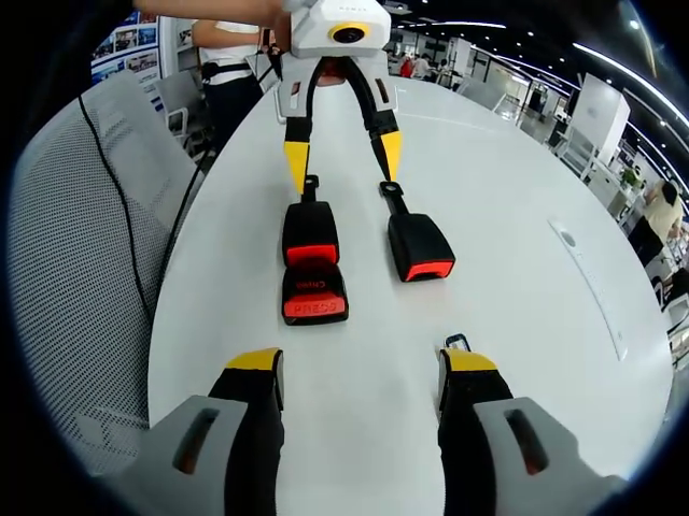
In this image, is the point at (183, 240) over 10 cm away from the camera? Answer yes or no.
yes
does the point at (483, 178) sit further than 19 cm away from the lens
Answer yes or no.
yes
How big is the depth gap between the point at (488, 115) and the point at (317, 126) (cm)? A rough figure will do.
30 cm
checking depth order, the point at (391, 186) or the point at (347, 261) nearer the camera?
the point at (347, 261)
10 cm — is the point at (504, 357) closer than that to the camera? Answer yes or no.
no
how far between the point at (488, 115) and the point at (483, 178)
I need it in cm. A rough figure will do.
74 cm
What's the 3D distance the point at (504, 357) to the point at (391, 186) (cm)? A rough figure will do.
25 cm
